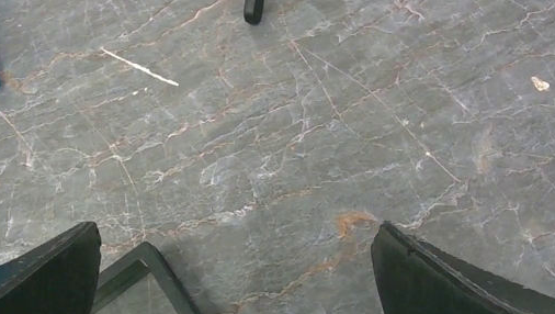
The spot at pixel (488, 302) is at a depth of 0.086 meters.
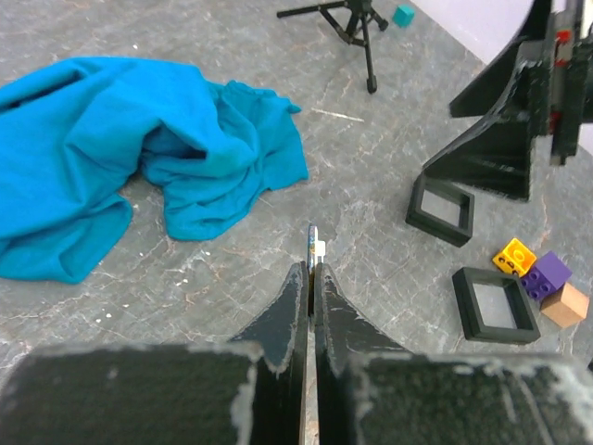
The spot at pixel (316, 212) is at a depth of 0.405 meters.
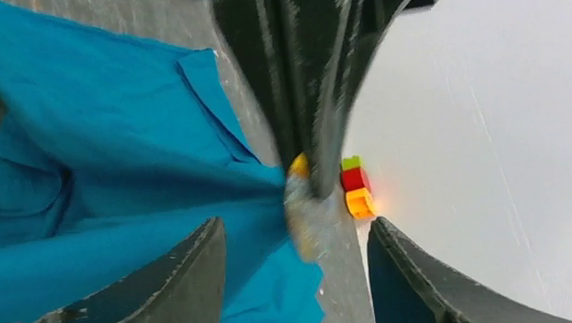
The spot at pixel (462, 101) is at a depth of 0.768 meters.
